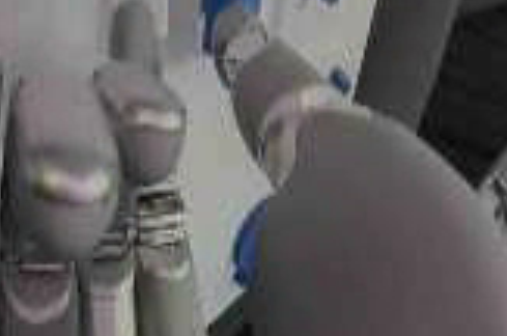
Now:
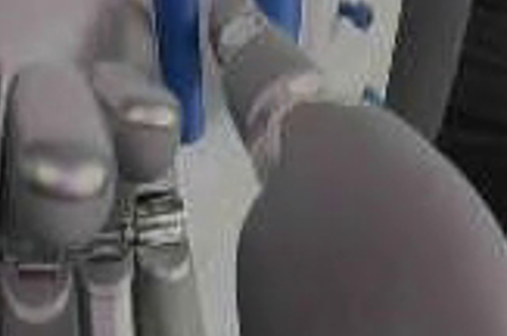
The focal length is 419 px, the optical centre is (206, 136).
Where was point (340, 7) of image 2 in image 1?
out of view
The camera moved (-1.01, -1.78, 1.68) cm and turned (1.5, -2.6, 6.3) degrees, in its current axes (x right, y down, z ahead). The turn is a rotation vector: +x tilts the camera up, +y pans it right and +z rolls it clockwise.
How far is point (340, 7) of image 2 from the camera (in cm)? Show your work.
Match in image 1: out of view, so can't triangulate
Estimated depth ≈ 24.0 cm
